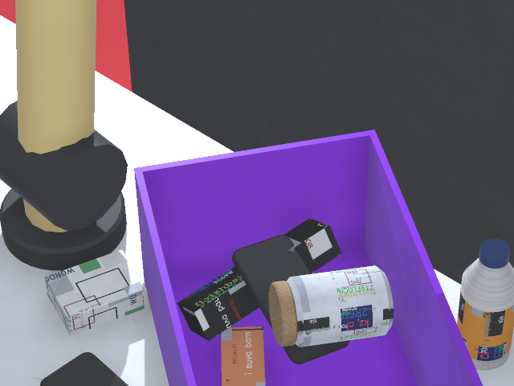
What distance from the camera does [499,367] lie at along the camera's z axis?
1.663m

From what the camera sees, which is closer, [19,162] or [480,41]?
[19,162]

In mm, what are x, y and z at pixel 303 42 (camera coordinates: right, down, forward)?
(69, -220, 2302)

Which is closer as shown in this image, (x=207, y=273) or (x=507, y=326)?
(x=507, y=326)

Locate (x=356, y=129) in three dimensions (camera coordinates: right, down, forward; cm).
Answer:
(14.6, -9.3, 232.9)

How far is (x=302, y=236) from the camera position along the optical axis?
1.683 meters

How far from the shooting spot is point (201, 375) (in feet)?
5.435

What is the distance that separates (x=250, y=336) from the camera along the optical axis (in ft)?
5.391

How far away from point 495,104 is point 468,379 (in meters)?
0.724

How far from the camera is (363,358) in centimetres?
167.1

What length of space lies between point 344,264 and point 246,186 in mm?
162

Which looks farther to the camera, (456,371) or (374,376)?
(374,376)

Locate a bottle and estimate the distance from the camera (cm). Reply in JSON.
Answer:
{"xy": [487, 305], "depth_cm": 159.3}

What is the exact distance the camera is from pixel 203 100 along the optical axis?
2559 millimetres

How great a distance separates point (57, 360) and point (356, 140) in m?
0.395

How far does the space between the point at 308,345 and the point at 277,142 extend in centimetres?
94.2

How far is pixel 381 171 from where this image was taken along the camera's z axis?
1653 mm

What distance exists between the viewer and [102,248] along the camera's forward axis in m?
1.772
